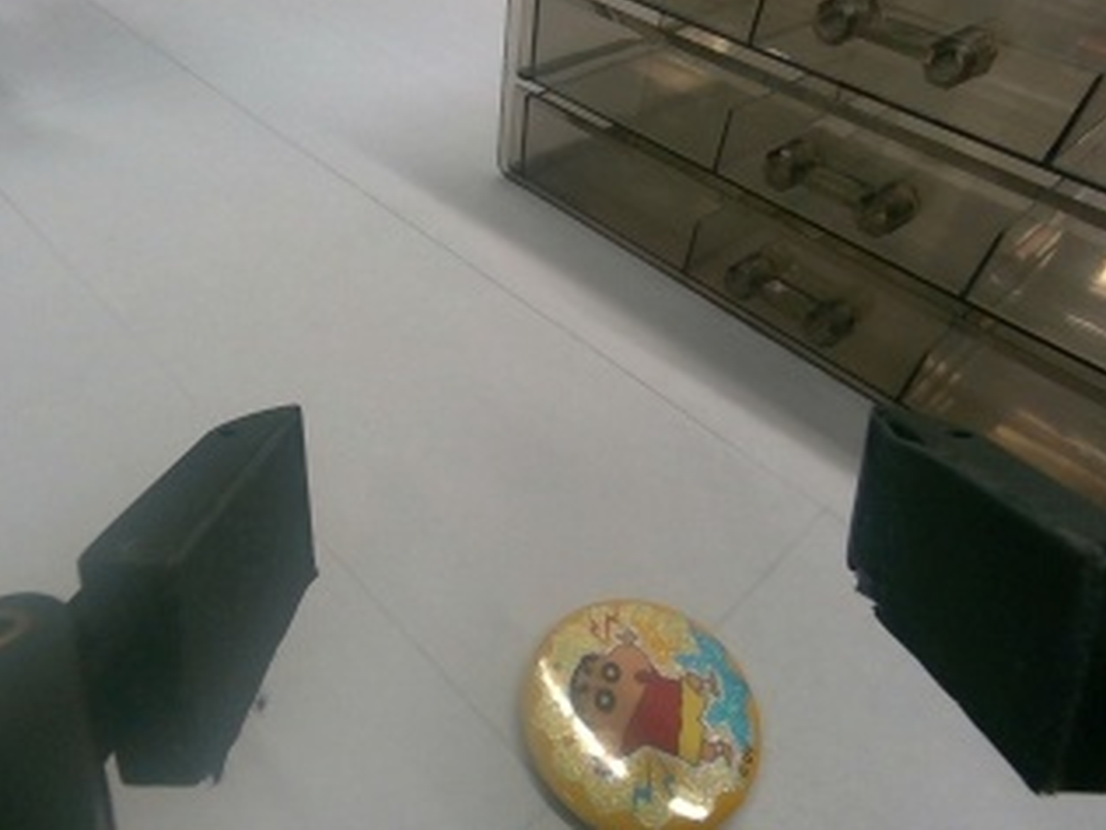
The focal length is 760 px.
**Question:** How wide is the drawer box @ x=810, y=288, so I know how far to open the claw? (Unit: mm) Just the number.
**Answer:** 28

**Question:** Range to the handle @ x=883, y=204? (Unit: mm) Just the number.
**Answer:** 178

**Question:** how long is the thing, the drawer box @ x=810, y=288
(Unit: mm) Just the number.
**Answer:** 68

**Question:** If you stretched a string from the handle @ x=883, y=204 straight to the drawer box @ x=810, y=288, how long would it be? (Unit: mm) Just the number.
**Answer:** 30

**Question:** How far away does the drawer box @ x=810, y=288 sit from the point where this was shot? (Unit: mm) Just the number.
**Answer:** 202

